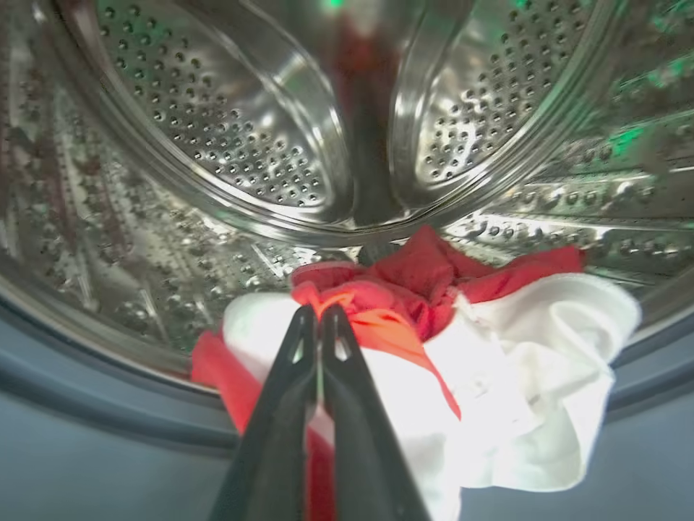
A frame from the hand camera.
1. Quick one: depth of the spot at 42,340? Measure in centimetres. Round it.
15 centimetres
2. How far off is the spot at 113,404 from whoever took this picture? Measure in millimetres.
163 millimetres
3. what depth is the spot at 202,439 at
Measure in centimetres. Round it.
17 centimetres
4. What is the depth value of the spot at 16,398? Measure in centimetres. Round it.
13 centimetres
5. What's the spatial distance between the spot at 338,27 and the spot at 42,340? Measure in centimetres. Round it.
32 centimetres
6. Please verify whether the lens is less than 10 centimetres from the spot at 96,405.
no
